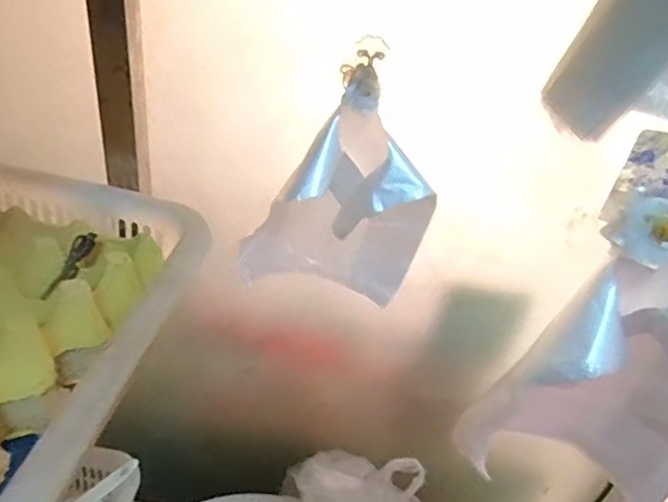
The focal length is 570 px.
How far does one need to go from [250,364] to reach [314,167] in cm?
32.6

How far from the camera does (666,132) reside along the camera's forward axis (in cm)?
43.4

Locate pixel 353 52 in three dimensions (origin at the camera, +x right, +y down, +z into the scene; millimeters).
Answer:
(14, -146, 419)

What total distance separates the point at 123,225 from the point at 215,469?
44.9 cm

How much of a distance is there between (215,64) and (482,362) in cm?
42.7

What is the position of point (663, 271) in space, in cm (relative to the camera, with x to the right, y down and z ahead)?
(27.2, 1.7, 46.7)

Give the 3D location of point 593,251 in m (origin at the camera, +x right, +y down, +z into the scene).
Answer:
(0.235, 0.000, 0.514)

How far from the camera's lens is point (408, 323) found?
602mm

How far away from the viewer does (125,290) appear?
1.232ft

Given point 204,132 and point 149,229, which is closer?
point 149,229

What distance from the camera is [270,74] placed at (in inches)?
19.89

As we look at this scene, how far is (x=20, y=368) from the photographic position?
27.4 cm

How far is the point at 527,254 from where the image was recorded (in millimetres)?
530

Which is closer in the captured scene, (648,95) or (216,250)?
(648,95)

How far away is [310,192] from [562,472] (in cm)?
51.8

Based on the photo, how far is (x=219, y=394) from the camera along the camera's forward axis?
70.5 cm

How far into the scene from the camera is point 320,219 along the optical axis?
520 mm

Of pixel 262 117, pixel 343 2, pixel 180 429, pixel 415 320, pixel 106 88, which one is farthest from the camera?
pixel 180 429

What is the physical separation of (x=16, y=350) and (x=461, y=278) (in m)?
0.394

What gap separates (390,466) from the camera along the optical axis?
67.5cm

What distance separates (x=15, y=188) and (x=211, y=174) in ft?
0.570

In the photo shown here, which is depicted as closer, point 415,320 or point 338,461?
point 415,320

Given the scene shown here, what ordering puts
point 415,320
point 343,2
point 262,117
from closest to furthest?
point 343,2 → point 262,117 → point 415,320
